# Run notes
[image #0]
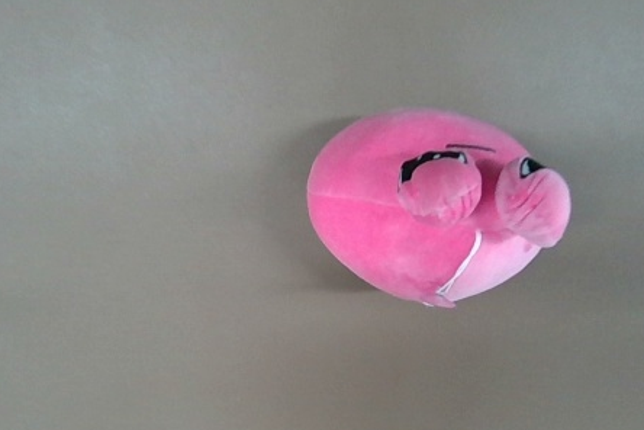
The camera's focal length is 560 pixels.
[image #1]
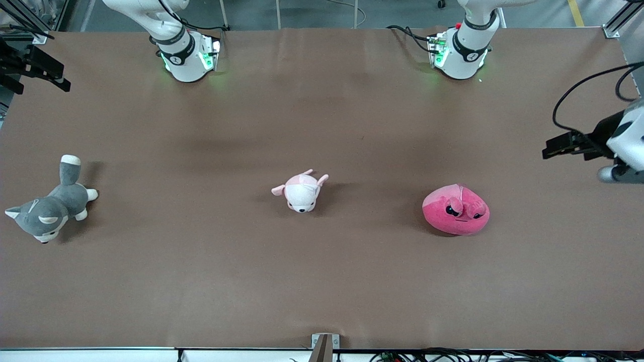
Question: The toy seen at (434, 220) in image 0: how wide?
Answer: Roughly 0.170 meters.

